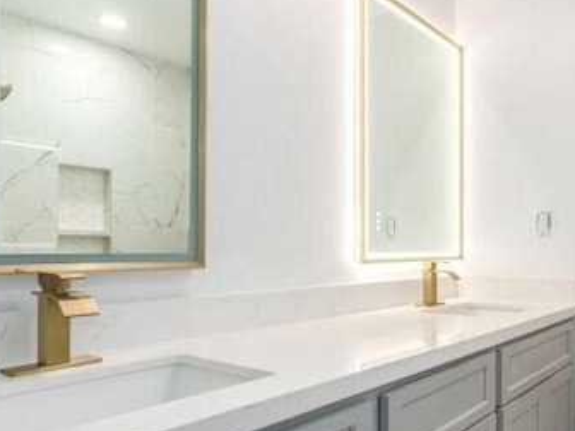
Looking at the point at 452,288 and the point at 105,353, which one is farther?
the point at 452,288

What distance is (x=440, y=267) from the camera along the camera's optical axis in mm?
2245

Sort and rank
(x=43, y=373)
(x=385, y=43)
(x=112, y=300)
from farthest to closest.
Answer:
(x=385, y=43) > (x=112, y=300) > (x=43, y=373)

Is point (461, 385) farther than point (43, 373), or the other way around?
point (461, 385)

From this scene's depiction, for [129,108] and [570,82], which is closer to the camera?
[129,108]

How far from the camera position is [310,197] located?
169cm

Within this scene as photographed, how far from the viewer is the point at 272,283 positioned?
1.56 m

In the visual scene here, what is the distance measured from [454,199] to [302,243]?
0.99 meters

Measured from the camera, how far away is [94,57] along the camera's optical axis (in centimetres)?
119

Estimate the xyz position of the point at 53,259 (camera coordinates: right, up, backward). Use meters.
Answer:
(-0.45, -0.09, -1.10)

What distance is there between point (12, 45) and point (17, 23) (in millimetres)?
47

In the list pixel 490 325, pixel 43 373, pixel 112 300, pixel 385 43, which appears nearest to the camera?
pixel 43 373

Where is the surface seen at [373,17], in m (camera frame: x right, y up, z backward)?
(0.32, 0.72, -1.95)

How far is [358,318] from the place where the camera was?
1.69 metres

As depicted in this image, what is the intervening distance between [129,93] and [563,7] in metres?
1.83

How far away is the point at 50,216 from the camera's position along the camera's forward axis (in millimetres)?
1106

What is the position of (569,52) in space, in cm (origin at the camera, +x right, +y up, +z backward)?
(115, 66, -210)

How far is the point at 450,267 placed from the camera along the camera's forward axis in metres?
2.34

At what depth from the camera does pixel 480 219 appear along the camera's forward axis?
2.32m

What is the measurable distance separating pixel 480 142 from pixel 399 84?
536mm

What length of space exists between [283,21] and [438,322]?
1032mm

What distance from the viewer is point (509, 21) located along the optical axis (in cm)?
228

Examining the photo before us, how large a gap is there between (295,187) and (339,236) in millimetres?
262
